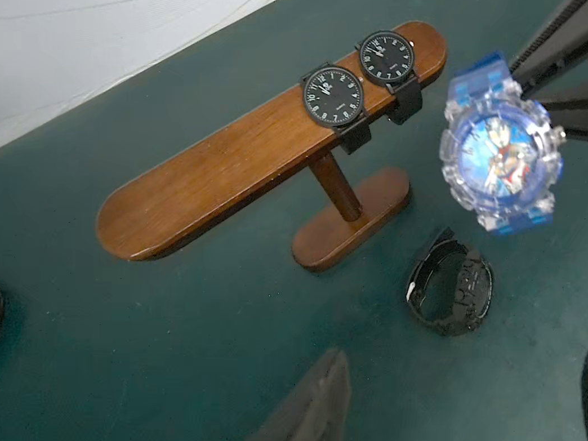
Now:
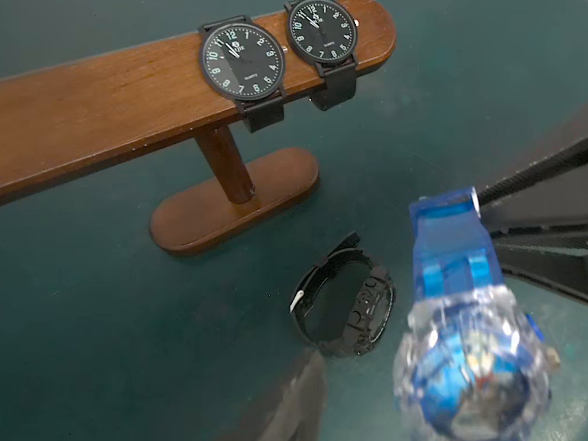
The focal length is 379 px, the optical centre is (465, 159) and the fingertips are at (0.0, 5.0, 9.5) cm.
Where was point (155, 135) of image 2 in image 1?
[284, 165]
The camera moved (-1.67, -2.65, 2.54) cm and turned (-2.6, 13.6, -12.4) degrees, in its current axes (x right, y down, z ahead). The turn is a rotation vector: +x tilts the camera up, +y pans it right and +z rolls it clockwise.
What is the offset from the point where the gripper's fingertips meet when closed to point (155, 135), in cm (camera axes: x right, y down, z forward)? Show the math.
Match in image 1: (284, 165)
Lens distortion: small
Corrected for the turn = (284, 165) rotated by (2.6, -13.6, 12.4) degrees = (162, 91)
Disparity in y = 91 - 135 = -44 px
Pixels from centre = 91 - 159 = -68 px
Depth = (focal length * move down - pixels from centre * move ahead) / disparity = (379 * (-2.65) - (-68) * 2.54) / (-44) = (-1004.35 - (-172.72)) / (-44) = -831.63 / (-44) = 18.9 cm
Right of the camera = (x - centre x) * depth / focal length = (155 - 465) * 18.9 / 379 = -15.5 cm
Down from the camera = (y - centre y) * depth / focal length = (135 - 159) * 18.9 / 379 = -1.2 cm
Offset = (right, down, depth) - fingertips = (-15.5, -1.2, 18.9) - (0.0, 5.0, 9.5) = (-15.5, -6.2, 9.4) cm
Between the fingers? no
